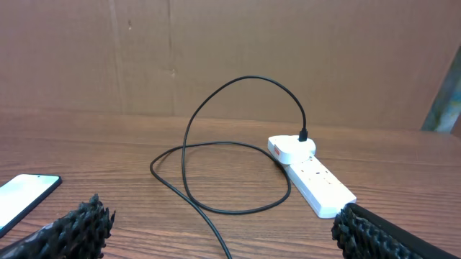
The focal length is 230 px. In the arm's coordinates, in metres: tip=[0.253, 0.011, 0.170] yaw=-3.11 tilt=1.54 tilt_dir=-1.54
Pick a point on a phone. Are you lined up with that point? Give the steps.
Phone: pixel (27, 188)
Where the gripper would land if lowered straight down: below the picture
Error right in the picture: about -0.299 m
Error up in the picture: about 0.203 m
Picture right, in the arm's axes = (cos(yaw), sin(yaw)) = (cos(-3.11), sin(-3.11)) = (-1.000, -0.032)
Picture up, in the arm's axes = (-sin(yaw), cos(yaw)) = (0.032, -1.000)
Move = error right * picture right + error up * picture up = -0.299 * (-1.000, -0.032) + 0.203 * (0.032, -1.000) = (0.305, -0.193) m
Goal = tip + move = (0.253, 0.011) + (0.305, -0.193) = (0.558, -0.182) m
Length of the move = sqrt(0.305^2 + (-0.193)^2) = 0.361 m
Lined up (within 0.02 m)? 0.361 >= 0.02, so no
